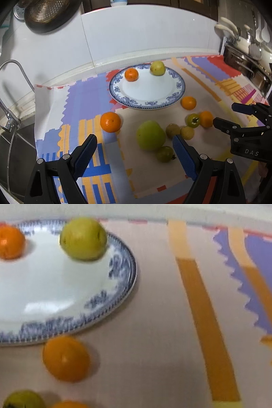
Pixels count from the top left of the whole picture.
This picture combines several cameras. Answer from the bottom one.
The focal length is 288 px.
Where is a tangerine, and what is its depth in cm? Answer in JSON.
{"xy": [7, 241], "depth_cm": 28.9}
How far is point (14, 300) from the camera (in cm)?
26.1
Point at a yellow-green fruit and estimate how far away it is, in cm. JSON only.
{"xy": [83, 239], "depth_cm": 27.7}
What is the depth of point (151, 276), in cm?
29.2
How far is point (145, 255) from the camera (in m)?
0.32
